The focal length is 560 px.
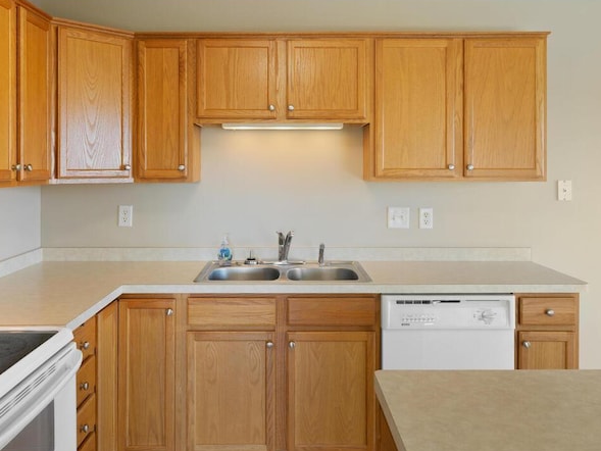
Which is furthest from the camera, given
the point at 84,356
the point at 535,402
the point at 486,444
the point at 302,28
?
the point at 302,28

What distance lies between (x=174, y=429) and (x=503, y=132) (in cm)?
215

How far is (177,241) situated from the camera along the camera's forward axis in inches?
124

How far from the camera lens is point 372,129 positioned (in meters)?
2.83

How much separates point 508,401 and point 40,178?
216 centimetres

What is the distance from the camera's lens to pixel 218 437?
2.58 metres

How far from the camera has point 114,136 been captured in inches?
109

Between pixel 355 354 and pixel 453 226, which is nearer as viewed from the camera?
pixel 355 354

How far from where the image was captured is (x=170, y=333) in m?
2.55

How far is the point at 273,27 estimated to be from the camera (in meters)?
3.08

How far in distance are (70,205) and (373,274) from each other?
5.69 feet

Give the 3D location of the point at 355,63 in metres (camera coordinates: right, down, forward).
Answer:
(0.28, -0.81, 2.81)

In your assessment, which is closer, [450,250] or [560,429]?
[560,429]

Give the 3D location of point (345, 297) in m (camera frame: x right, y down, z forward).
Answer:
(0.20, 0.33, 2.54)

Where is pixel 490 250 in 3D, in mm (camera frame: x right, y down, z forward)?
(1067, 140, 3157)

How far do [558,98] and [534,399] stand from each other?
7.94ft

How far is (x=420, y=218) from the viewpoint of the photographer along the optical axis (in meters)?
3.16

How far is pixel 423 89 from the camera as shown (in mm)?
2822

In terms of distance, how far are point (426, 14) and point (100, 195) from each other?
2081 mm

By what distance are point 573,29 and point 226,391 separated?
8.80ft

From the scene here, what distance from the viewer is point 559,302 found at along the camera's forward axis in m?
2.55

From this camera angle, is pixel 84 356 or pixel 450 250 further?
pixel 450 250

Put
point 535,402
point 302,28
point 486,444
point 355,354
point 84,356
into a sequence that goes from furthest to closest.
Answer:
1. point 302,28
2. point 355,354
3. point 84,356
4. point 535,402
5. point 486,444
